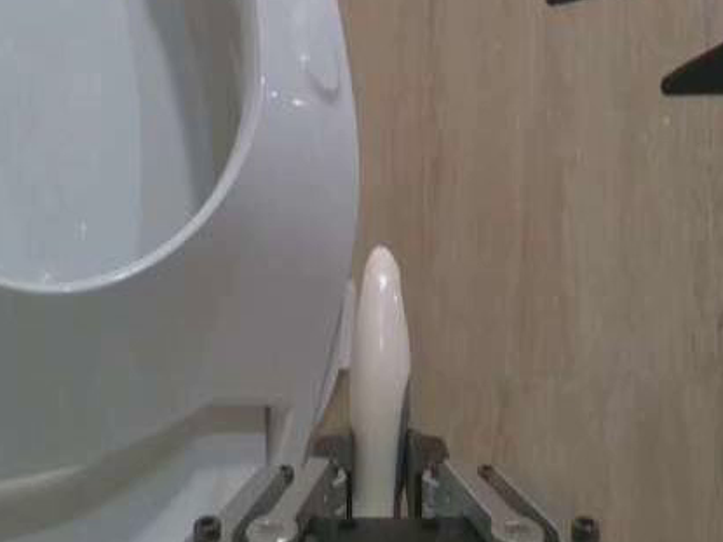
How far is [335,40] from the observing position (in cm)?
35.3

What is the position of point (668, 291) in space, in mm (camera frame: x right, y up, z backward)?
(275, -14, -505)

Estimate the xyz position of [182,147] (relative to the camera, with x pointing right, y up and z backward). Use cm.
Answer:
(-11.5, 6.0, -36.1)

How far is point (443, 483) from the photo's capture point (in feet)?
0.506

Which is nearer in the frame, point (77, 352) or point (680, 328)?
point (77, 352)

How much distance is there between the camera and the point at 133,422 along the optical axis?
27.0 centimetres

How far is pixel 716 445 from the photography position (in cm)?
46.7

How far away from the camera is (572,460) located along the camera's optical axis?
0.535 meters

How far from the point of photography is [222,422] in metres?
0.326

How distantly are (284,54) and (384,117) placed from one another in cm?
44.0

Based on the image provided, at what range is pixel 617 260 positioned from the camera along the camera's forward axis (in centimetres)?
53.5

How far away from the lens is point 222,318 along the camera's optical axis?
288 millimetres

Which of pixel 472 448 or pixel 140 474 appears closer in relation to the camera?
pixel 140 474

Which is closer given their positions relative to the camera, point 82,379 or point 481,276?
point 82,379

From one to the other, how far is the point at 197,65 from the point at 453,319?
0.373 m

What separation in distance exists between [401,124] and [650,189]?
309mm

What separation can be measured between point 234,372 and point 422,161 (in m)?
0.441

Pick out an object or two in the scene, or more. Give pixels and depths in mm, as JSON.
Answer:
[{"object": "toilet brush", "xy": [378, 373], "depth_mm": 181}]
